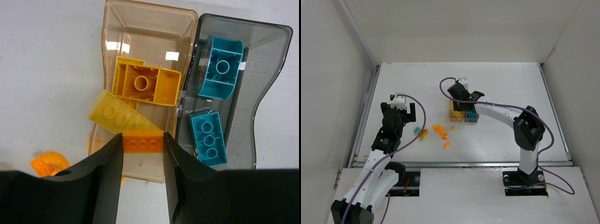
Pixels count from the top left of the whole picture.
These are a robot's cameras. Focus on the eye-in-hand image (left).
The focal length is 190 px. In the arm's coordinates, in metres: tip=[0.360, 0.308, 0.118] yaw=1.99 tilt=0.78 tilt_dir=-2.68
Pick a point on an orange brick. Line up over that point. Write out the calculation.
Orange brick: pixel (142, 144)
Going straight down, the gripper lands at: (144, 137)
Error right in the picture ~ 0.000 m
Error up in the picture ~ -0.004 m
Picture right, in the arm's axes = (cos(yaw), sin(yaw)) = (cos(1.99), sin(1.99)) = (-0.407, 0.913)
Picture up, in the arm's axes = (-sin(yaw), cos(yaw)) = (-0.913, -0.407)
Move = error right * picture right + error up * picture up = 0.000 * (-0.407, 0.913) + (-0.004) * (-0.913, -0.407) = (0.004, 0.002) m
New position = tip + move = (0.360, 0.308) + (0.004, 0.002) = (0.364, 0.310) m
Distance to move = sqrt(0.004**2 + 0.002**2) = 0.004 m
Lined up before moving (within 0.02 m)? 0.004 < 0.02, so yes
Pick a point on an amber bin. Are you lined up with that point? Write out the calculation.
Amber bin: pixel (140, 18)
Going straight down, the gripper lands at: (144, 137)
Error right in the picture ~ -0.005 m
Error up in the picture ~ 0.113 m
Picture right, in the arm's axes = (cos(yaw), sin(yaw)) = (cos(1.99), sin(1.99)) = (-0.407, 0.913)
Picture up, in the arm's axes = (-sin(yaw), cos(yaw)) = (-0.913, -0.407)
Move = error right * picture right + error up * picture up = -0.005 * (-0.407, 0.913) + 0.113 * (-0.913, -0.407) = (-0.101, -0.051) m
New position = tip + move = (0.360, 0.308) + (-0.101, -0.051) = (0.259, 0.257) m
Distance to move = sqrt((-0.101)**2 + (-0.051)**2) = 0.113 m
Lined up (within 0.02 m)? 0.113 >= 0.02, so no
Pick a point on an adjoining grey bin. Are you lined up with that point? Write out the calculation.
Adjoining grey bin: pixel (269, 70)
Going straight down, the gripper lands at: (144, 137)
Error right in the picture ~ 0.145 m
Error up in the picture ~ 0.062 m
Picture right, in the arm's axes = (cos(yaw), sin(yaw)) = (cos(1.99), sin(1.99)) = (-0.407, 0.913)
Picture up, in the arm's axes = (-sin(yaw), cos(yaw)) = (-0.913, -0.407)
Move = error right * picture right + error up * picture up = 0.145 * (-0.407, 0.913) + 0.062 * (-0.913, -0.407) = (-0.116, 0.107) m
New position = tip + move = (0.360, 0.308) + (-0.116, 0.107) = (0.244, 0.415) m
Distance to move = sqrt((-0.116)**2 + 0.107**2) = 0.158 m
Lined up (within 0.02 m)? 0.158 >= 0.02, so no
